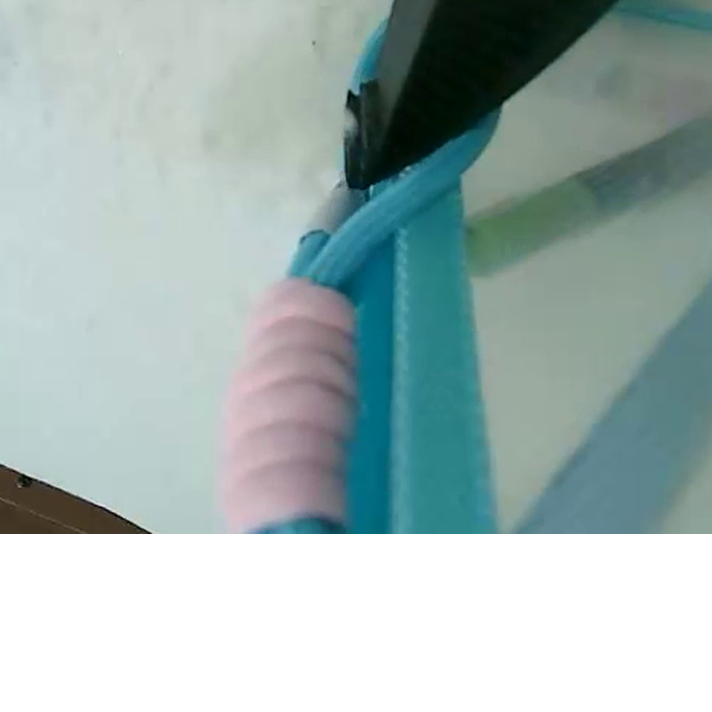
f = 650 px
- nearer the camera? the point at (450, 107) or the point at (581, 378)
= point at (450, 107)
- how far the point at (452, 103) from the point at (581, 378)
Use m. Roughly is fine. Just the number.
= 0.23
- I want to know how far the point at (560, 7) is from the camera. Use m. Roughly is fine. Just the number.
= 0.09
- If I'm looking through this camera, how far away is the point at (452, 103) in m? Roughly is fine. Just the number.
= 0.11
